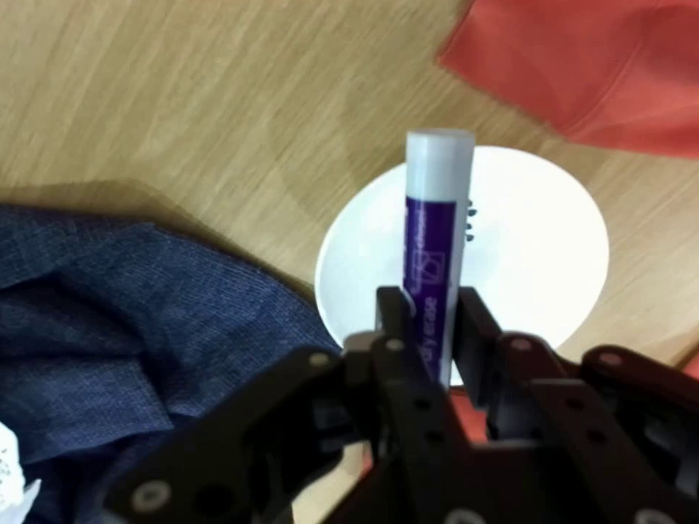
Of point (296, 364) and point (6, 483), which is a longer way from the camera?
[A] point (296, 364) [B] point (6, 483)
-> [B] point (6, 483)
For point (468, 459) and point (668, 100), which is farther from the camera?
[A] point (668, 100) [B] point (468, 459)
-> [A] point (668, 100)
Point (468, 459) is how far from point (538, 82)?
[A] 83.7 centimetres [B] 45.0 centimetres [C] 24.2 centimetres [D] 155.6 centimetres
-> [C] 24.2 centimetres
How far is point (538, 82) from me, looking through this camera?
[A] 8.6 centimetres [B] 15.5 centimetres [C] 27.8 centimetres
-> [C] 27.8 centimetres
